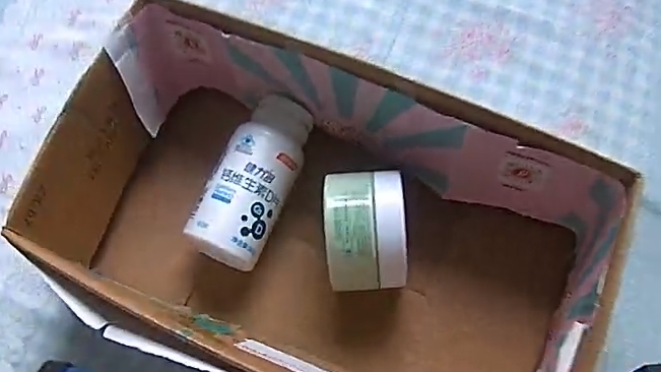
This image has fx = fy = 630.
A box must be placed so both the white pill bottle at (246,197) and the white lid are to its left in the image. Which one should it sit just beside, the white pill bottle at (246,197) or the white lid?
the white lid
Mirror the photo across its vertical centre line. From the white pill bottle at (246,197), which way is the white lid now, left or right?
left
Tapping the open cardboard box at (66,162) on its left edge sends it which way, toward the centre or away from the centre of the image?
toward the centre
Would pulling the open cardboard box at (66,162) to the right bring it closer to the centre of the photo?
yes
